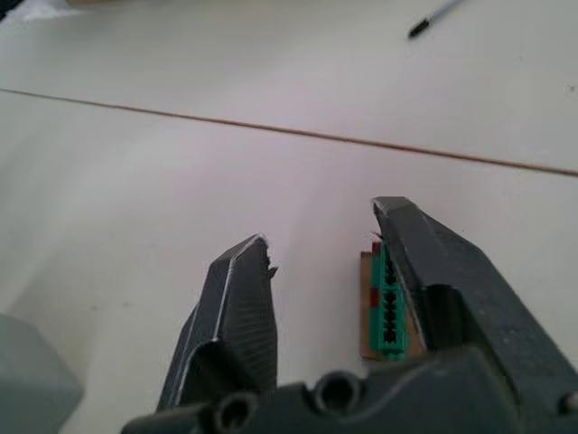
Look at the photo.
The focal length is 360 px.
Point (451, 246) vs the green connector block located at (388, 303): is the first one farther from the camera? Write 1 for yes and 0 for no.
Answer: 0
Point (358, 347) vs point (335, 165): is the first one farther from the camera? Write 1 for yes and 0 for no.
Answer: 0
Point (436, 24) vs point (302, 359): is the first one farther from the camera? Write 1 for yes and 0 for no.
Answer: 1
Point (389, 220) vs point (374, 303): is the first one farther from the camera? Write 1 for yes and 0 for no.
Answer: 0
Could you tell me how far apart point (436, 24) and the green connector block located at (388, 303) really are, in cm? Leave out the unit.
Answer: 17.6
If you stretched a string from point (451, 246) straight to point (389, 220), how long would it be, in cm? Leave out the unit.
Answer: 1.5
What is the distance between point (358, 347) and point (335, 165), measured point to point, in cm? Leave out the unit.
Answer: 7.8
